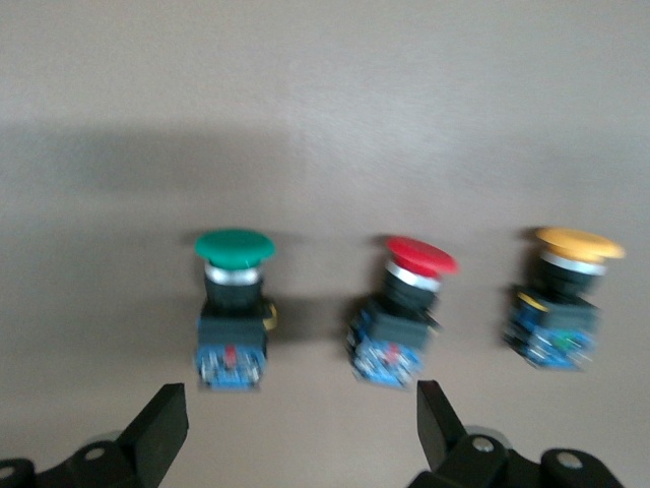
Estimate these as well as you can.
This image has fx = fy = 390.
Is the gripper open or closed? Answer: The gripper is open.
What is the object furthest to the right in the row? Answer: A push button with a yellow-orange cap
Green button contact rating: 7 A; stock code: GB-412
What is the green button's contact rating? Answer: 7 A
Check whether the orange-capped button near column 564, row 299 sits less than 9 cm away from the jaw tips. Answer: No.
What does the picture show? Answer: Three push buttons with differently coloured caps lie in a row on a plain grey surface, with black gripper fingers at the bottom edge.
